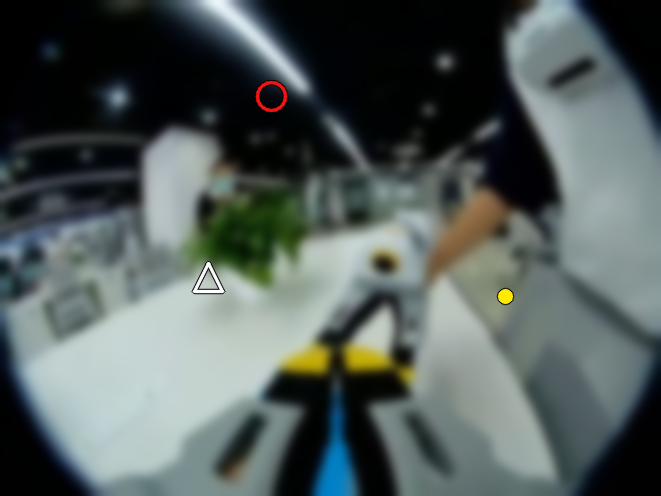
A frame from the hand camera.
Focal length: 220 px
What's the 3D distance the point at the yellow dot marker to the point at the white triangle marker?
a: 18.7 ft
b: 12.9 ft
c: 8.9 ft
c
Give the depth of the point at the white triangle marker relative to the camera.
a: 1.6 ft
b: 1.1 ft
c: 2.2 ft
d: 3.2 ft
d
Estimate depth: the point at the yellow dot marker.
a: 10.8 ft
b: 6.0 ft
b
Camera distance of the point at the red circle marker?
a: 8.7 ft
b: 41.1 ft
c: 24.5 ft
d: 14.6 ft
a
